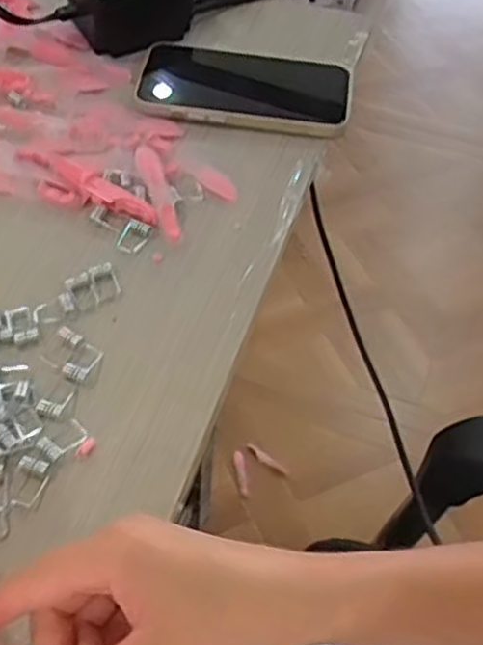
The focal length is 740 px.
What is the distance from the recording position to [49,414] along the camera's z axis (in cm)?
36.0

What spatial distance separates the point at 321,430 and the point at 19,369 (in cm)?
90.5

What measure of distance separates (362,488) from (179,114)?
82.4 centimetres

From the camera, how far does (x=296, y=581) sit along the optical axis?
27.2 cm

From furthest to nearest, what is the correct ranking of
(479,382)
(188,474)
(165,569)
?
(479,382)
(188,474)
(165,569)

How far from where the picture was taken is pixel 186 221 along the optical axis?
439mm

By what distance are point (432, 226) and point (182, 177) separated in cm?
108.9

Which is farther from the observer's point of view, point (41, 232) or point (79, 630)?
point (41, 232)

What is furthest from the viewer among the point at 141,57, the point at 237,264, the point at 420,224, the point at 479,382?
the point at 420,224

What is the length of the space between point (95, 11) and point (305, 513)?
2.667 feet

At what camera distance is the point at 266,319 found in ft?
4.207

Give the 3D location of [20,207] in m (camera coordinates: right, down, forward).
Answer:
(-0.133, -0.069, 0.445)

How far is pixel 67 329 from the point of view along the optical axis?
1.274ft

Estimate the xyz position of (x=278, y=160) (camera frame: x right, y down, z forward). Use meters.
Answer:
(0.023, -0.104, 0.484)

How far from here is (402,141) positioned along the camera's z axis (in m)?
1.670

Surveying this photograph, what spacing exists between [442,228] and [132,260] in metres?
1.143

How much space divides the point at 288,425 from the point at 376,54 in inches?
39.39

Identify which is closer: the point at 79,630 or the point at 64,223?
the point at 79,630

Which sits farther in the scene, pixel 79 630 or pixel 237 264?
pixel 237 264

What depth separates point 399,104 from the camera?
1.730m

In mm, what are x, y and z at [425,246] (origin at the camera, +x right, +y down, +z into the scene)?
(352, -144, 1435)

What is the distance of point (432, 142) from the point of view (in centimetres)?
165.5

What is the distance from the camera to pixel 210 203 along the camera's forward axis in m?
0.451
